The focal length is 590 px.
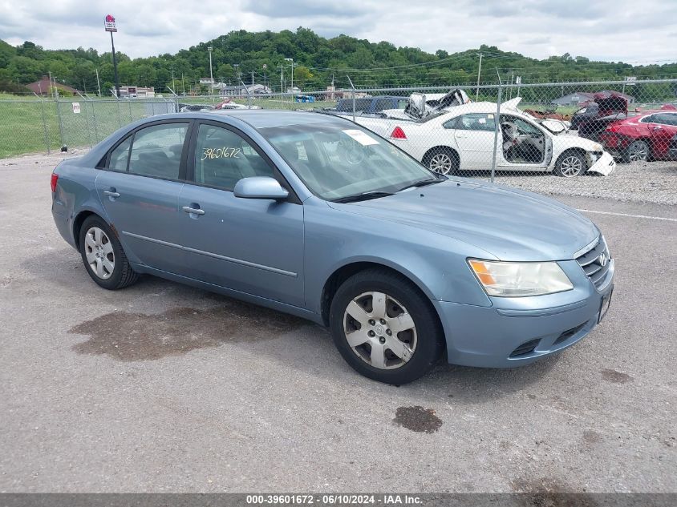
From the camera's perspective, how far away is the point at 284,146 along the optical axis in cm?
402

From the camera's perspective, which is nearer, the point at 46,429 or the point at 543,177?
the point at 46,429

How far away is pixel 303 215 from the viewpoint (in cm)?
366

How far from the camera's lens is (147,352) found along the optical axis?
3952 millimetres

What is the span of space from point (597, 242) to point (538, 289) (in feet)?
2.70

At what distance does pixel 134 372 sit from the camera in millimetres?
3673

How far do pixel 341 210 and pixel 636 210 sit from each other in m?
6.77

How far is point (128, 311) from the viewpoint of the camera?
4.71 metres

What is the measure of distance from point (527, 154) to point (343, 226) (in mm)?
9660

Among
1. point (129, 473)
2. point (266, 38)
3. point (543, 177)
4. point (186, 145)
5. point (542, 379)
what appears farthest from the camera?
point (266, 38)

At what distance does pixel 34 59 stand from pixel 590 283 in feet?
257

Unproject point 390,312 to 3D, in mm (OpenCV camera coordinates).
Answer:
(295, 339, 3346)

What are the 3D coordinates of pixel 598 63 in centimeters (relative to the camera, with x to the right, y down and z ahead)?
(1048, -766, 2363)

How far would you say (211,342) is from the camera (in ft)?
13.5

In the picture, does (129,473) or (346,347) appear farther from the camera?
(346,347)

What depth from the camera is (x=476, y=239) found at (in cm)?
318

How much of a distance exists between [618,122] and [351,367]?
44.3 feet

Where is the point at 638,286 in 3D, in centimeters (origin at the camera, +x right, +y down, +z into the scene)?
(266, 29, 520)

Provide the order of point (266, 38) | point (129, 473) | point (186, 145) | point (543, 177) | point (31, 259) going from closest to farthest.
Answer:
point (129, 473) < point (186, 145) < point (31, 259) < point (543, 177) < point (266, 38)

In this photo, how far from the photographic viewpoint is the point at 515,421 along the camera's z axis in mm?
3120

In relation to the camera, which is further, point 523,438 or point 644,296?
point 644,296

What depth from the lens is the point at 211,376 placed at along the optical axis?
3.62 meters

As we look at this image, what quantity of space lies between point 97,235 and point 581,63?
26.4m
